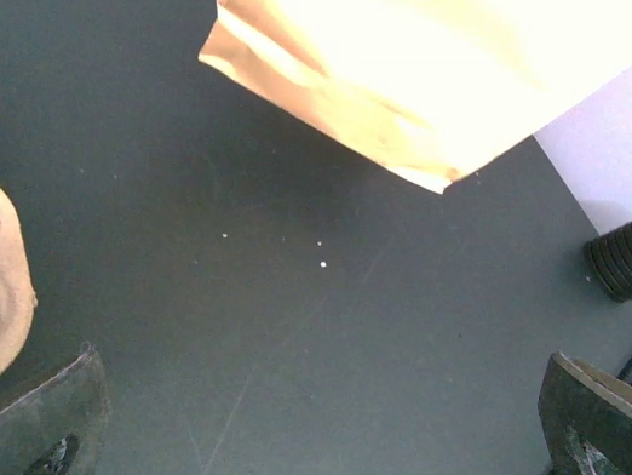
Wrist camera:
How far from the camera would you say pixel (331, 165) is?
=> That's 16.4in.
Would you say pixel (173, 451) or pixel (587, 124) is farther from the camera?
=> That's pixel (587, 124).
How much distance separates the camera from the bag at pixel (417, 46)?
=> About 9.3in.
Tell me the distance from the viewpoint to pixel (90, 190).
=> That's 11.2in.
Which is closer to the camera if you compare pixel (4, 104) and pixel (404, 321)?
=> Pixel (4, 104) is in front.
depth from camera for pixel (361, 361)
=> 13.3in.
